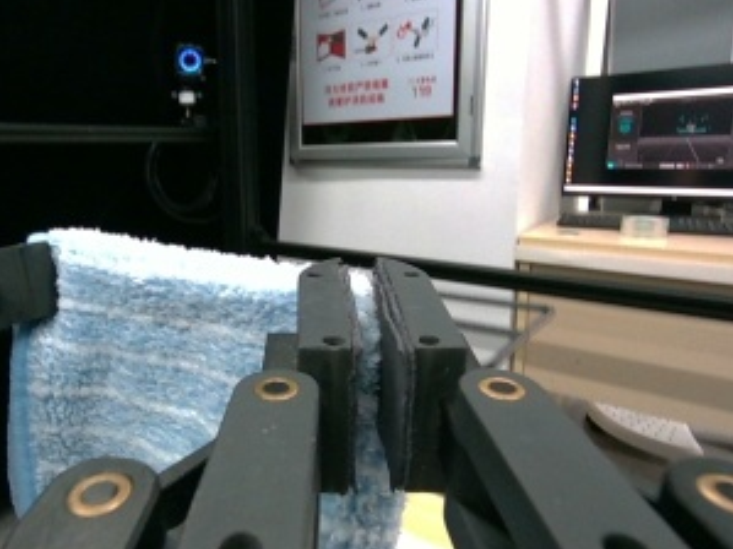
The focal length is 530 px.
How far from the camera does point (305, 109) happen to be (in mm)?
1646

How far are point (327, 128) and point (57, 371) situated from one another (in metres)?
1.541

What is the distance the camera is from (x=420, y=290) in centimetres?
10.3

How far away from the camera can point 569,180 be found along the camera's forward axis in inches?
67.60

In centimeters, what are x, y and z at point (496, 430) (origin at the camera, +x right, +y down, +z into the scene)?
(1.5, 1.8, 6.3)

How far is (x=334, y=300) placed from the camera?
0.313ft

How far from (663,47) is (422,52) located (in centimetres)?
82.4

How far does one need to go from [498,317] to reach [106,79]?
45.51 inches

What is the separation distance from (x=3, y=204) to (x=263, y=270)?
1240 millimetres

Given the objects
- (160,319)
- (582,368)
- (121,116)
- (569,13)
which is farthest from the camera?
(569,13)

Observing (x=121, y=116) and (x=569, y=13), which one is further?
(x=569, y=13)

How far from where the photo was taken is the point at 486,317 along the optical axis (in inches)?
56.62

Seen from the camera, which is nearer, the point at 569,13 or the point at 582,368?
the point at 582,368

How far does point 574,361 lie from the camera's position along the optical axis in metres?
1.444

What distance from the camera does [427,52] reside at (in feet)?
4.630

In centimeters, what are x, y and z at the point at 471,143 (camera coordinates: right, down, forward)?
(26.8, -34.0, 140.7)

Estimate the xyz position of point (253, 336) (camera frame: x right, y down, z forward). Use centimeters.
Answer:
(-2.6, 1.4, 12.2)

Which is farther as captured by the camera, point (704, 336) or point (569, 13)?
point (569, 13)

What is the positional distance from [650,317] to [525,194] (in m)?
0.418

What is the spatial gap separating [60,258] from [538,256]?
1.333 meters

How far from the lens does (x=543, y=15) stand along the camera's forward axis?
138.5 centimetres

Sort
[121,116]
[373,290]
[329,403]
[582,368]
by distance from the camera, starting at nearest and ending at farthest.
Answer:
[329,403]
[373,290]
[121,116]
[582,368]

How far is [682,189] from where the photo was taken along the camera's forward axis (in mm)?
1568
